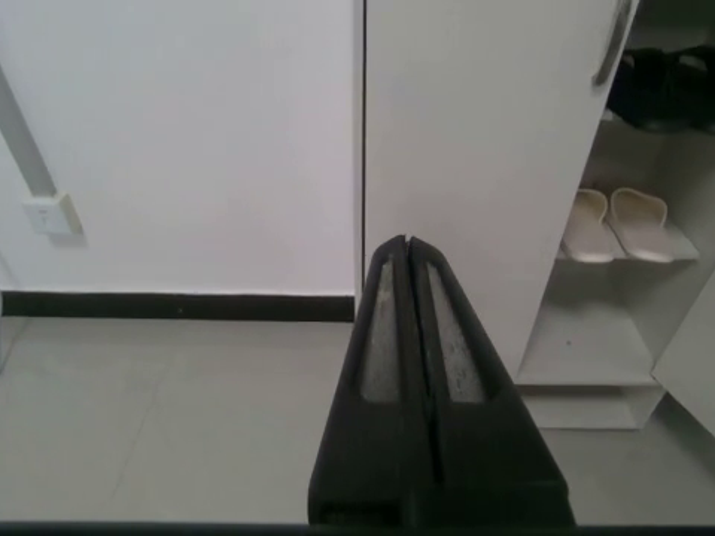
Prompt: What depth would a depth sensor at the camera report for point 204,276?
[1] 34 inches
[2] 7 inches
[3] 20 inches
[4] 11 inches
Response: [1]

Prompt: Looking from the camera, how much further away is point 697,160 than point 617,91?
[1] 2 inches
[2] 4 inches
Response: [2]

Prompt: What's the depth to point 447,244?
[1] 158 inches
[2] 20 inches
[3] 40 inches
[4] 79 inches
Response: [2]

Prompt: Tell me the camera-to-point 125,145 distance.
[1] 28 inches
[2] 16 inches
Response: [1]

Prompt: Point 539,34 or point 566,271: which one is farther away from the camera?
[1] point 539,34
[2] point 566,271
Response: [2]

